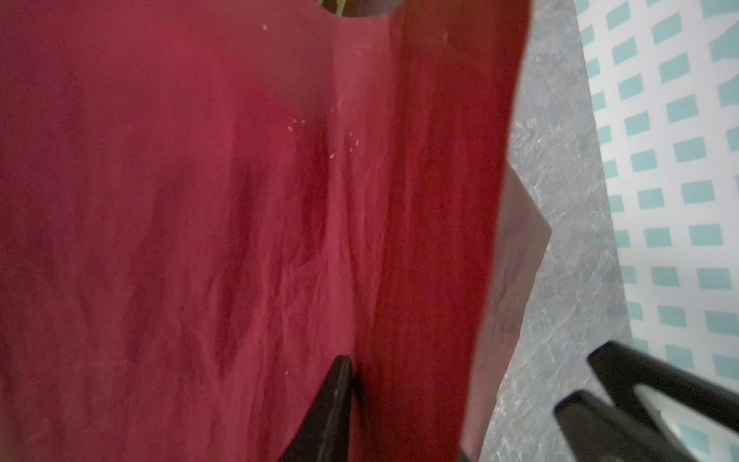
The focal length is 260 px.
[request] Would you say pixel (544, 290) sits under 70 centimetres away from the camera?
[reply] yep
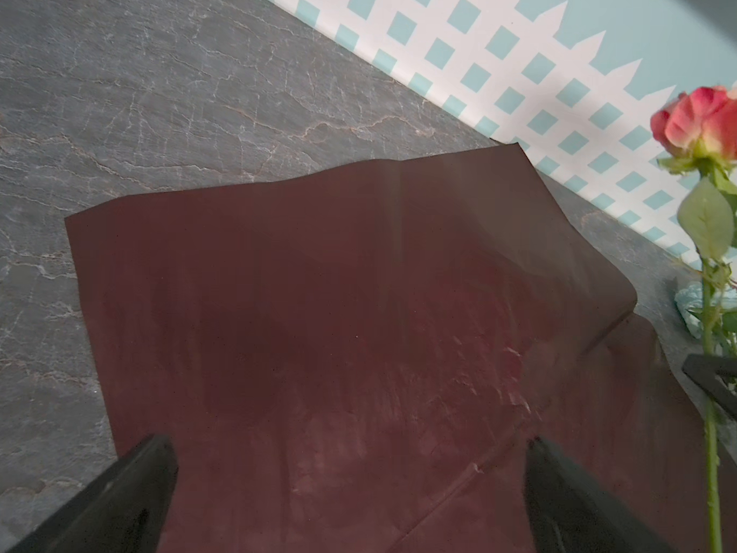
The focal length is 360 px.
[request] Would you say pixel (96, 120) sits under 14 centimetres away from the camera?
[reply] nope
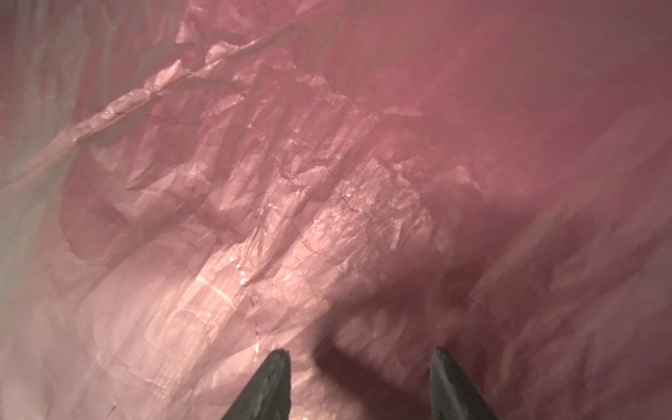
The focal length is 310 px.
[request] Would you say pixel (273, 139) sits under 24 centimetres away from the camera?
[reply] yep
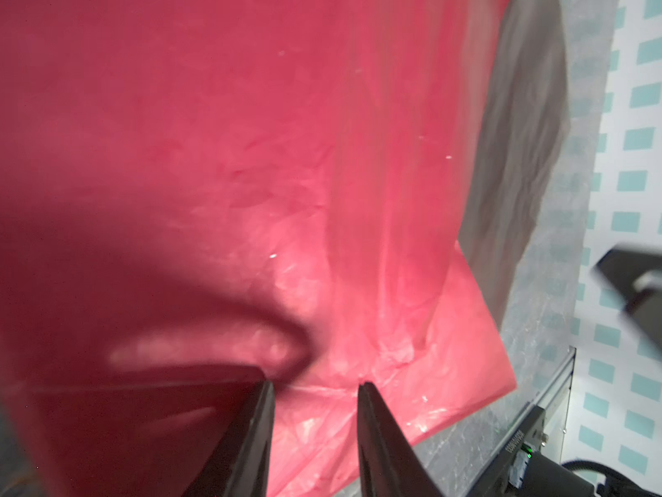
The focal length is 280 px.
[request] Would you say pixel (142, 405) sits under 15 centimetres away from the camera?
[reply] yep
